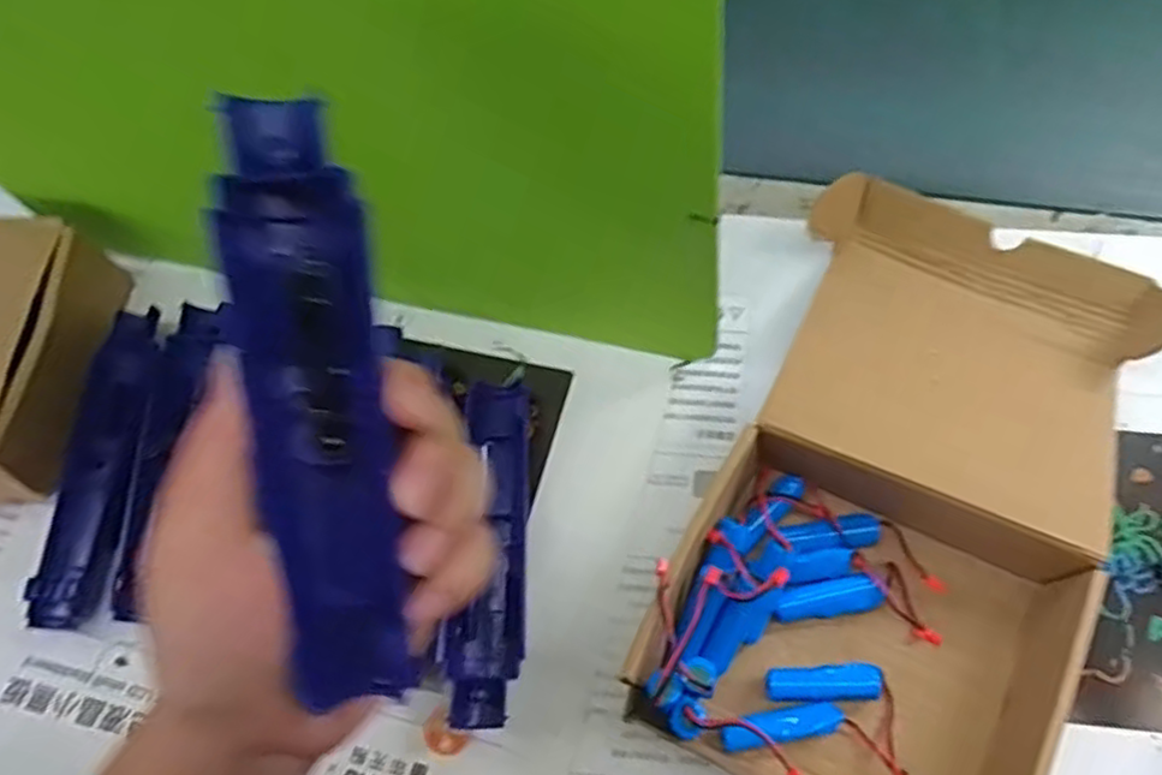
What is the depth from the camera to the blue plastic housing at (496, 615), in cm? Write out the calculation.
Edges: (487, 383), (476, 730)
Physical span across the view ≈ 17.1 cm
Span in the image = √((487 − 476)² + (730 − 383)²) = 347 px
Focal length ≈ 780 px
Depth = focal length × physical span ÷ span in the image = 780 × 17.1 ÷ 347 = 38.4 cm
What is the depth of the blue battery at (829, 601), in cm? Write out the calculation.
Edges: (773, 609), (884, 590)
Physical span across the view ≈ 5.4 cm
Span in the image = √((884 − 773)² + (609 − 590)²) = 113 px
Depth = focal length × physical span ÷ span in the image = 780 × 5.4 ÷ 113 = 37.3 cm
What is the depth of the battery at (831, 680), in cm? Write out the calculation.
Edges: (764, 685), (883, 681)
Physical span across the view ≈ 5.5 cm
Span in the image = √((883 − 764)² + (685 − 681)²) = 119 px
Depth = focal length × physical span ÷ span in the image = 780 × 5.5 ÷ 119 = 36.1 cm
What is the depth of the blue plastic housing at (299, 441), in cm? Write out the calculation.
Edges: (272, 98), (354, 698)
Physical span across the view ≈ 17.2 cm
Span in the image = √((354 − 272)² + (698 − 98)²) = 606 px
Depth = focal length × physical span ÷ span in the image = 780 × 17.2 ÷ 606 = 22.1 cm
